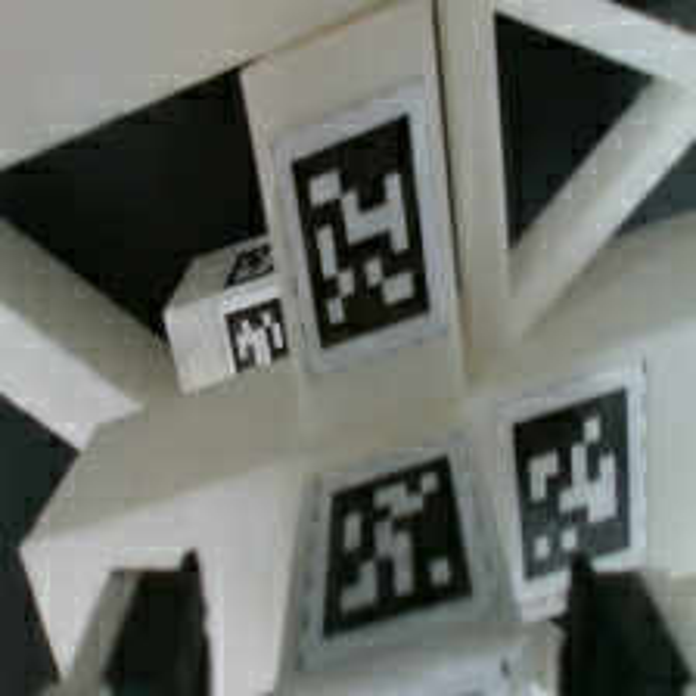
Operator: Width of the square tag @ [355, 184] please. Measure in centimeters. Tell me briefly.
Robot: Edge to edge, the square tag @ [355, 184] spans 2.6 centimeters.
